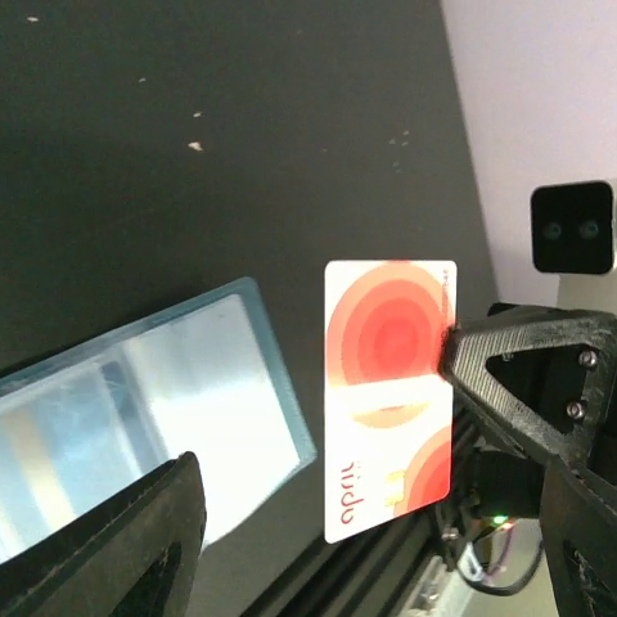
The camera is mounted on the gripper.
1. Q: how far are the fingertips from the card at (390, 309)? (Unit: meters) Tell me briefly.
Approximately 0.075 meters.
